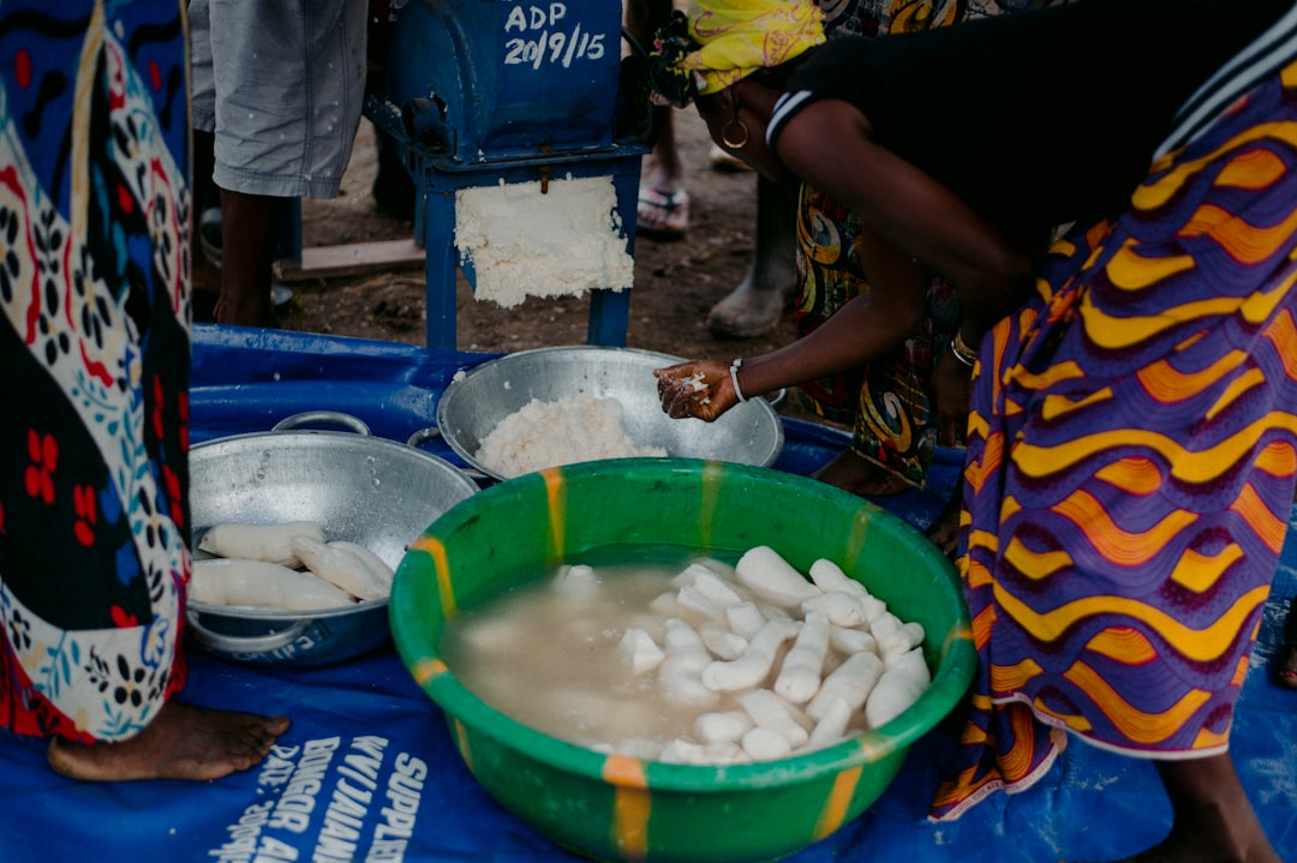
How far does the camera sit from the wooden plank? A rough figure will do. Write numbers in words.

three hundred twelve centimetres

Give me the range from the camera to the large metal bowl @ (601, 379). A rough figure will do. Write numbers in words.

two hundred twenty-seven centimetres

